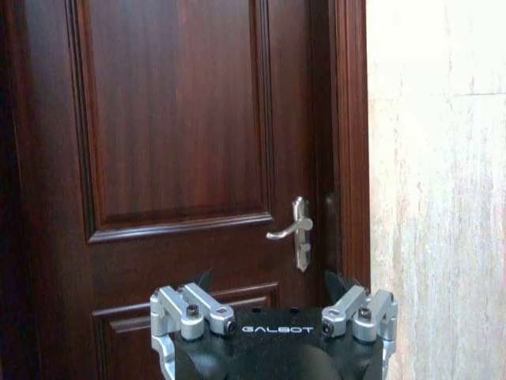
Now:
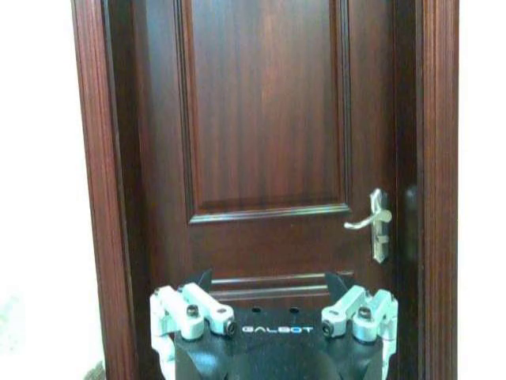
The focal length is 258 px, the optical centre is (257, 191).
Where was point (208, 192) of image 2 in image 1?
[113, 205]
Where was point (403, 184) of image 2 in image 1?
[322, 192]
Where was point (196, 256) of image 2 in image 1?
[98, 282]
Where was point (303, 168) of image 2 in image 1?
[224, 175]
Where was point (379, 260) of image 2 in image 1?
[303, 269]
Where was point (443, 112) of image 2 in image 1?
[355, 121]
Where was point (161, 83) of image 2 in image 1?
[48, 73]
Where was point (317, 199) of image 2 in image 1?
[239, 208]
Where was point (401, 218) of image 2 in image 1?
[321, 224]
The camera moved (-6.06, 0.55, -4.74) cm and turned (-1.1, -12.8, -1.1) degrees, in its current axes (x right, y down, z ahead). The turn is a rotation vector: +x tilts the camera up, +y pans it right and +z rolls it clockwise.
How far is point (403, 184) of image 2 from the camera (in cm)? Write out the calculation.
In image 1: (322, 192)
Lens distortion: small
With the camera's turn undone = (322, 192) rotated by (1.1, 12.8, 1.1) degrees = (388, 189)
Parallax in x = 388 - 403 = -15 px
Pixels from centre = 388 - 257 = 131 px
Depth = (focal length * move right - pixels from centre * move ahead) / parallax = (258 * (-6.06) - 131 * (-4.74)) / (-15) = (-1563.48 - (-620.94)) / (-15) = -942.54 / (-15) = 62.8 cm
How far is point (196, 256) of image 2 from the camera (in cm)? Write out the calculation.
In image 1: (98, 282)
Lens distortion: small, but non-square pixels can throw off triangulation
Depth by eye ≈ 69.9 cm
